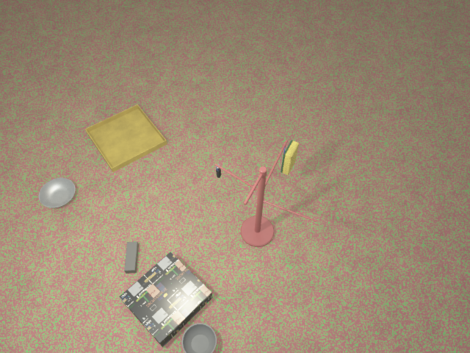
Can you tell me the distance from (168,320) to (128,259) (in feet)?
0.788

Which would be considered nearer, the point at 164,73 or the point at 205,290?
the point at 205,290

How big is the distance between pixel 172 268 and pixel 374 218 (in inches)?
26.96

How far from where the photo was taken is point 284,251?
4.252 feet

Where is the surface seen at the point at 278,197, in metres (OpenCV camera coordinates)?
(0.151, 0.073, 1.411)

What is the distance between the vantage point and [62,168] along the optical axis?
58.34 inches

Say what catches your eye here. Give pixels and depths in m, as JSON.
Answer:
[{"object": "tray", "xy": [125, 137], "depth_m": 1.561}, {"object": "sponge", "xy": [289, 157], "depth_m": 1.256}]

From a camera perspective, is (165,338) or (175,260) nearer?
(165,338)

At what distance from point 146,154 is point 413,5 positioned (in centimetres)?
156.0

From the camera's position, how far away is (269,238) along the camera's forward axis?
1306mm

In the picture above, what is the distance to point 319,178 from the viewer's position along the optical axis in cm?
145.7

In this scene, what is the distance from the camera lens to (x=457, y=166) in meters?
1.486

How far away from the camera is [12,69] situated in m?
1.790

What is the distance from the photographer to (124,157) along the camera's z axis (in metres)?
1.509

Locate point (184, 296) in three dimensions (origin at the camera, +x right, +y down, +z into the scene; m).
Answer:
(-0.144, 0.341, 1.162)

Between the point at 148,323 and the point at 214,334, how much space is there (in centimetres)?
18.2

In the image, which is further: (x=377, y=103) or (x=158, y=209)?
(x=377, y=103)

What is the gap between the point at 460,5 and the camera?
206.4 centimetres
